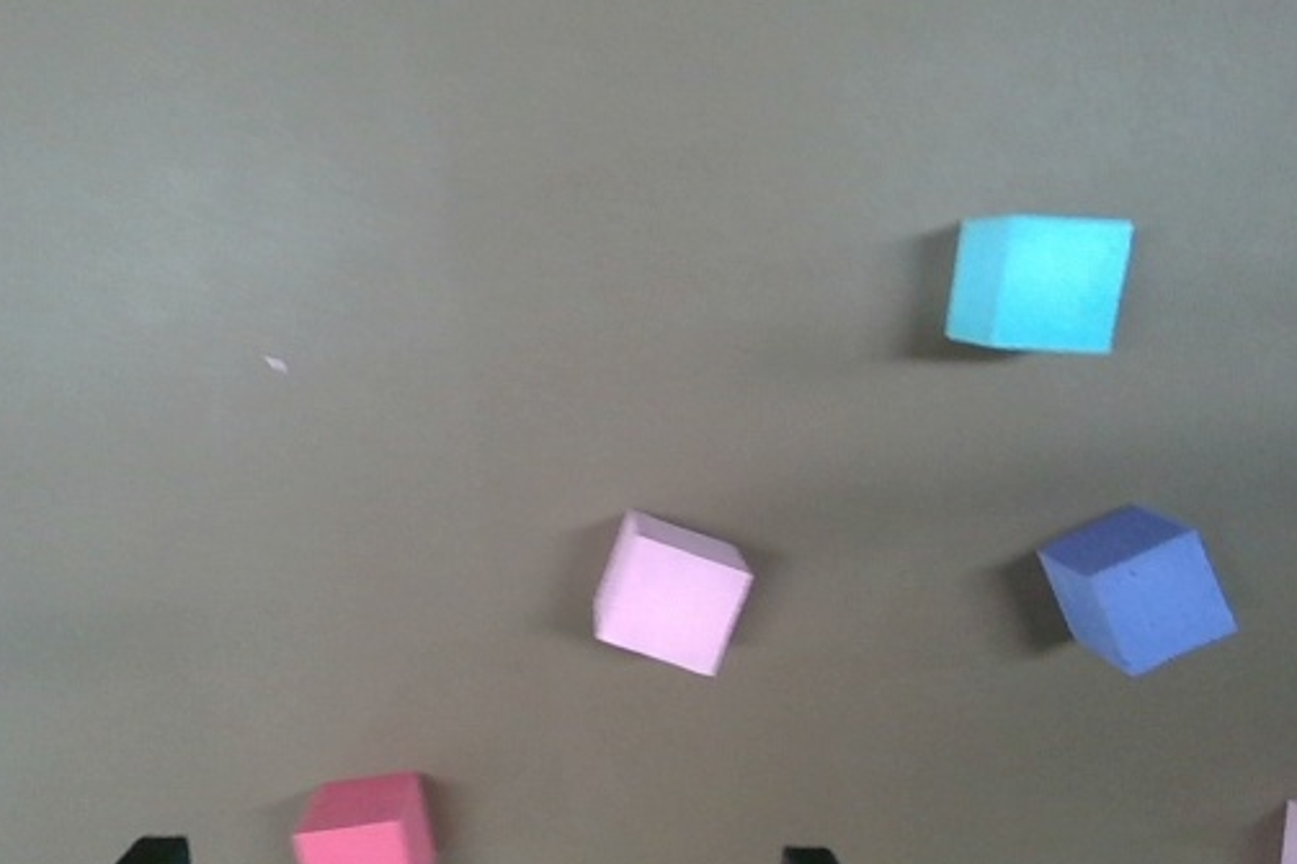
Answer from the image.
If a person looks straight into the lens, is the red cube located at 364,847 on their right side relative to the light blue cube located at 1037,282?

yes

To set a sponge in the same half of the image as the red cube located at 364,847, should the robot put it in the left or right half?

left

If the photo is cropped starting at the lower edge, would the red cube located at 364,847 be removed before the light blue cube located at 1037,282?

yes

